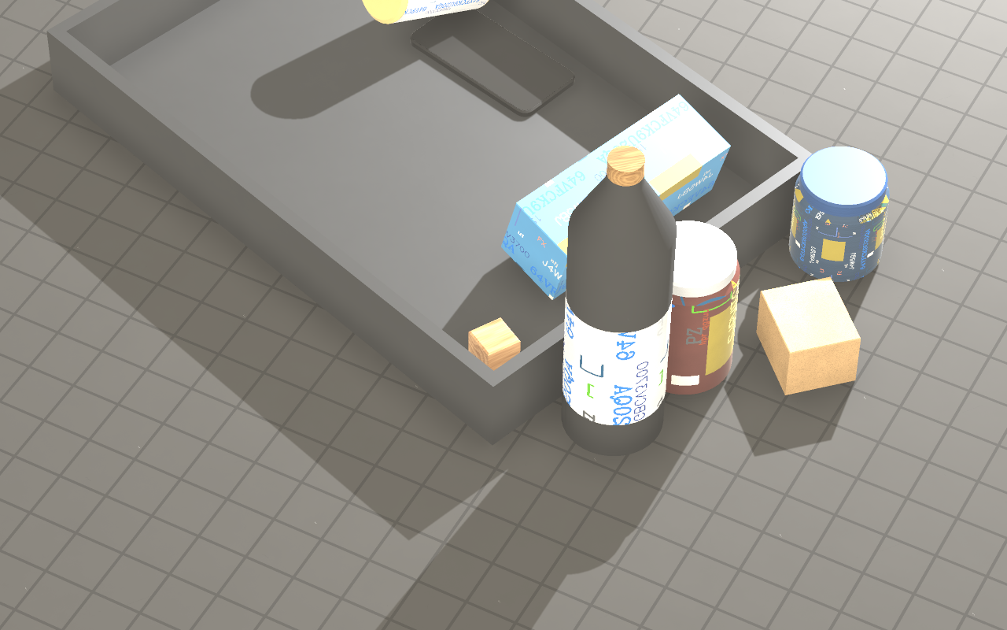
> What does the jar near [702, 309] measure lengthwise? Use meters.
0.15 m.
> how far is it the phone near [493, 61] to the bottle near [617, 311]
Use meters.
0.52 m.
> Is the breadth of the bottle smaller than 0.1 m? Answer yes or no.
Yes.
